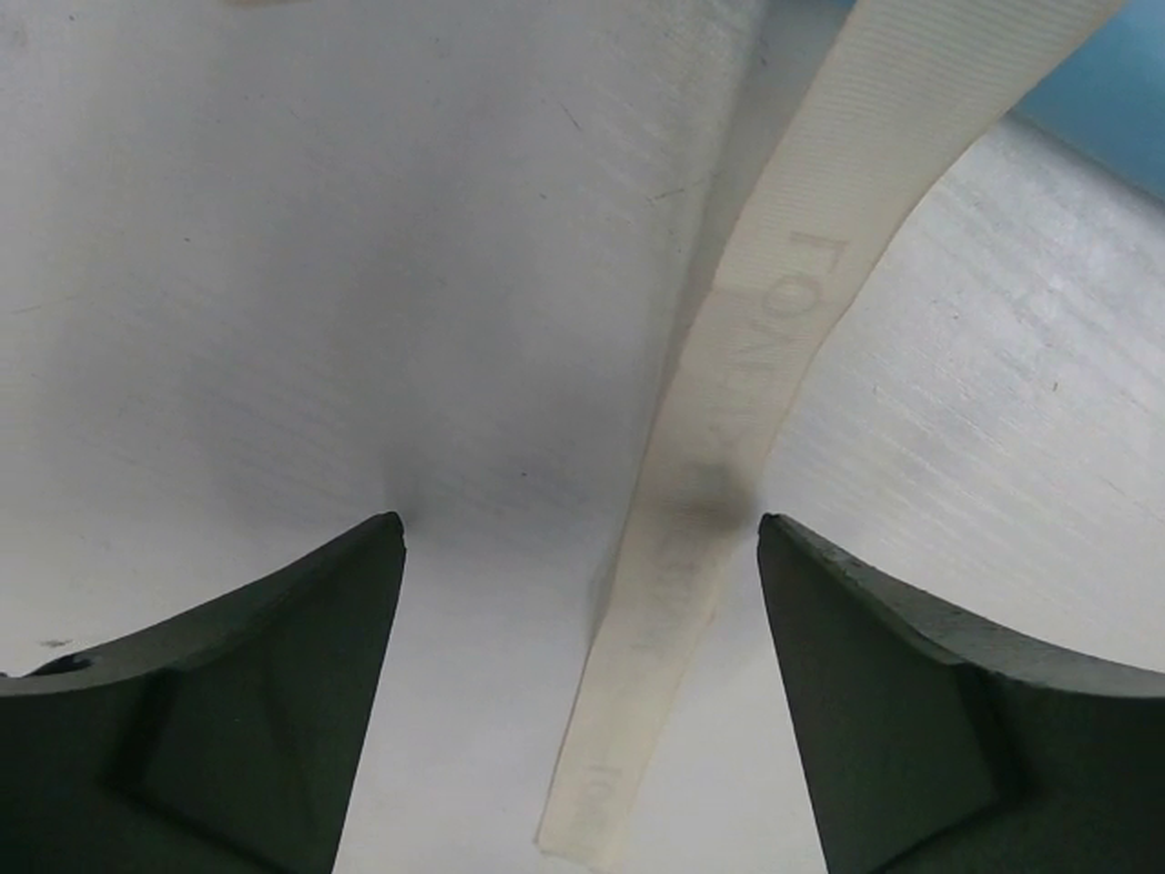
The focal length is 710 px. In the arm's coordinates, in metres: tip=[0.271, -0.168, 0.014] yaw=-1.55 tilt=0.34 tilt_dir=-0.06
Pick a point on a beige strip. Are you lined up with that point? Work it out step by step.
Beige strip: at (916, 77)
Spot straight below the gripper: (580, 532)
Gap right in the image: about 0.051 m
Gap up in the image: about 0.085 m
Image right, in the arm's axes = (cos(yaw), sin(yaw)) = (cos(-1.55), sin(-1.55)) = (0.021, -1.000)
Image up, in the arm's axes = (-sin(yaw), cos(yaw)) = (1.000, 0.021)
Move = gap right * image right + gap up * image up = 0.051 * (0.021, -1.000) + 0.085 * (1.000, 0.021) = (0.086, -0.049) m
New position = tip + move = (0.271, -0.168) + (0.086, -0.049) = (0.357, -0.217) m
Distance to move = sqrt(0.086^2 + (-0.049)^2) = 0.099 m
Lined up (within 0.02 m)? 0.099 >= 0.02, so no
